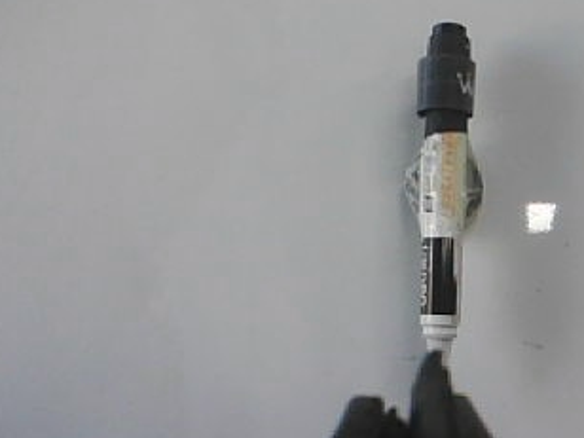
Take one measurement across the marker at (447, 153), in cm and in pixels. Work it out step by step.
Actual span ≈ 12.4 cm
Edges: (447, 23), (447, 357)
Apparent span = 357 − 23 = 334 px
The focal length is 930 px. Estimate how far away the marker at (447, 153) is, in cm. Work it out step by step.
Depth = focal length × actual span ÷ apparent span = 930 × 12.4 ÷ 334 = 34.5 cm
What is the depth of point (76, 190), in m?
0.37
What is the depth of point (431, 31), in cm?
36.7
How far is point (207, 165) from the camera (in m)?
0.37
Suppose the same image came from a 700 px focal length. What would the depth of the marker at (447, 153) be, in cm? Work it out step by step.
Depth = focal length × actual span ÷ apparent span = 700 × 12.4 ÷ 334 = 26.0 cm
